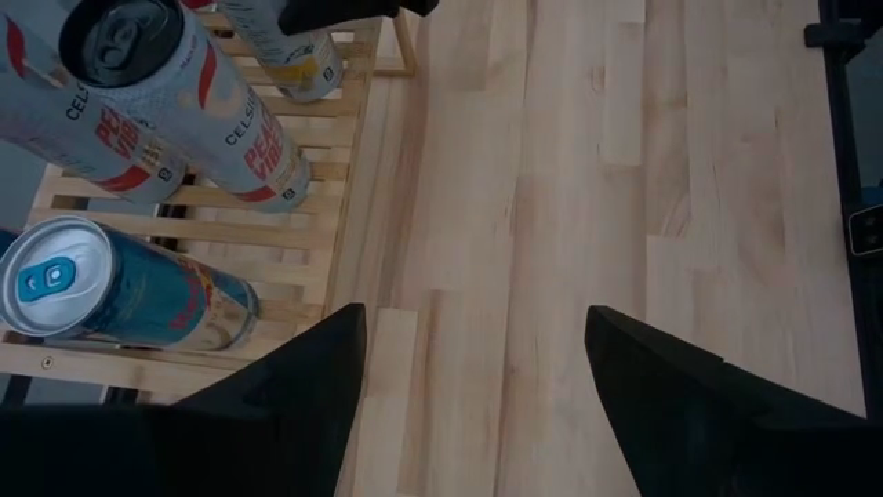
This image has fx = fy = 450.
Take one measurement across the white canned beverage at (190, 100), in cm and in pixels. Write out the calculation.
Physical size ~ 5.0 cm
Edges: (163, 138), (225, 55)
Apparent size = sqrt((225 - 163)**2 + (138 - 55)**2) = 104 px
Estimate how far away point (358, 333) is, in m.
0.091
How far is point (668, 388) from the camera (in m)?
0.076
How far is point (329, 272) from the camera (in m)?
0.307
